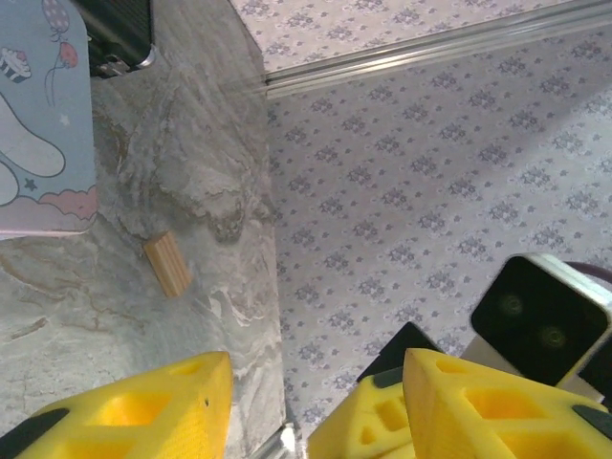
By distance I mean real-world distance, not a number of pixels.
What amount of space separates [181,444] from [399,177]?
73.9cm

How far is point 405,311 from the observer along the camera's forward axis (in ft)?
2.318

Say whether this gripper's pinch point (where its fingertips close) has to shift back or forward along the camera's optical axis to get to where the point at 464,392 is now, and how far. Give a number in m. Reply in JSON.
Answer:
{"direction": "back", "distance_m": 0.026}

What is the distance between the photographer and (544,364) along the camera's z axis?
0.147m

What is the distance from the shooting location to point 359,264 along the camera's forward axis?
74.5 centimetres

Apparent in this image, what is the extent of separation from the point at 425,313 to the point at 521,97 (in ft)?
1.506

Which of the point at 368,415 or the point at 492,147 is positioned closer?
the point at 368,415

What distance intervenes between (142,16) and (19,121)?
15.7cm

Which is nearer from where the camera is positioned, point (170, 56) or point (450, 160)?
point (170, 56)

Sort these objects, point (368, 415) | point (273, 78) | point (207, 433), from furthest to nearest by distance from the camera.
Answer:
point (273, 78)
point (368, 415)
point (207, 433)

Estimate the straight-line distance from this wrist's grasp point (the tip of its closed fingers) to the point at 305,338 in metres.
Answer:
0.674

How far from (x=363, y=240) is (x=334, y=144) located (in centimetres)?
21.9

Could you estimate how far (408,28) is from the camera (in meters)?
0.738

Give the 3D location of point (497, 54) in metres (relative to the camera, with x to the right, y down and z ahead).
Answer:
(0.378, -0.355, 0.750)

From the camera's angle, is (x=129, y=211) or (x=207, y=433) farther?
(x=129, y=211)

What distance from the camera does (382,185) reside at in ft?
2.507

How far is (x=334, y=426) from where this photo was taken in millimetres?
123

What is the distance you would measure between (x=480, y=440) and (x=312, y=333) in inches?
27.95

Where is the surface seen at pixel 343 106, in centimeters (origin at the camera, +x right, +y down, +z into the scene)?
(7.2, -27.0, 81.9)

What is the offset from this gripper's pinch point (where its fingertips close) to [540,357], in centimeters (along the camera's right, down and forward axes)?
(9.0, 1.5, 5.5)

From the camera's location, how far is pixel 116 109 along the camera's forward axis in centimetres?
33.7

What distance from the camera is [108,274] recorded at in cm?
30.5

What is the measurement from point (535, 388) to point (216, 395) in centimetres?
6.3

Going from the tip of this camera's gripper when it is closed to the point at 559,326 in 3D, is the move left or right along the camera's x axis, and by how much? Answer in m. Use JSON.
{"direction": "right", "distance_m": 0.094}

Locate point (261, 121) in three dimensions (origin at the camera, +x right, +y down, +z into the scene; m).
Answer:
(-0.094, -0.206, 0.715)

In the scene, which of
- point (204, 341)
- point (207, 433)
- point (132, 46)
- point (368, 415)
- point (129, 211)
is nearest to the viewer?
point (207, 433)

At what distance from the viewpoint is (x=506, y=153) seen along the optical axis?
0.713m
